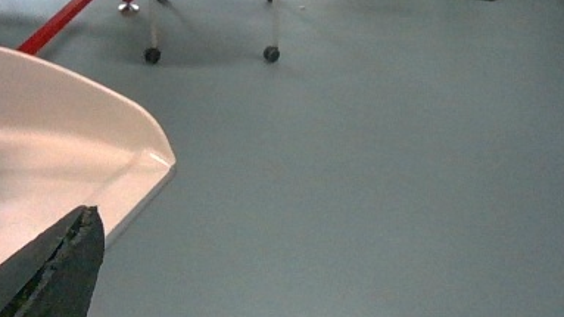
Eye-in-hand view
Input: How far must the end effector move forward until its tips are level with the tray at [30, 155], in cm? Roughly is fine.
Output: 18
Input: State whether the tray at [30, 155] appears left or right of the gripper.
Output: left
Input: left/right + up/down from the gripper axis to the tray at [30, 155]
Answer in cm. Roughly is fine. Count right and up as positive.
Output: (-15, -12)
